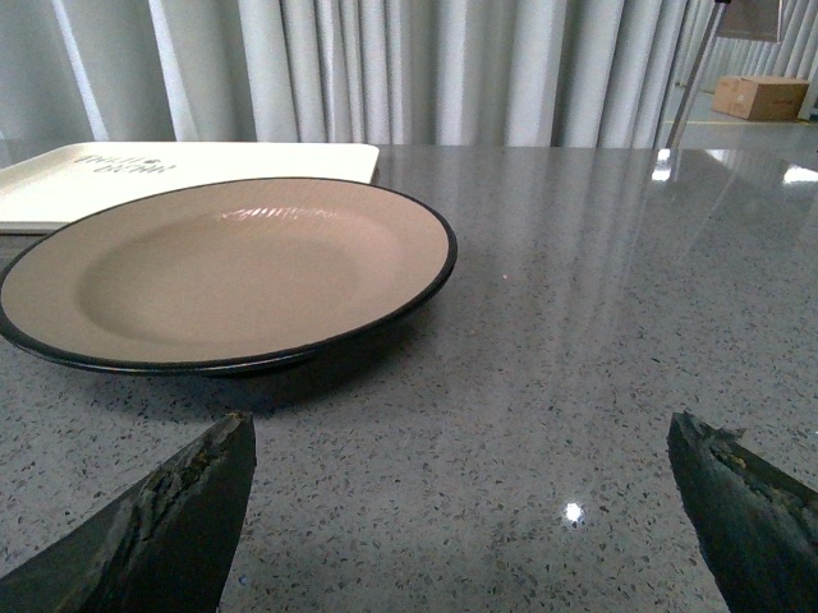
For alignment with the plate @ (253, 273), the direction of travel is left.
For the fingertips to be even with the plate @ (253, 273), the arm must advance 0.198 meters.
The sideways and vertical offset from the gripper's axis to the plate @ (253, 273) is 0.102 meters to the left and 0.062 meters down.
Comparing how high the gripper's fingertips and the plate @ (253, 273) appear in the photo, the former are lower.
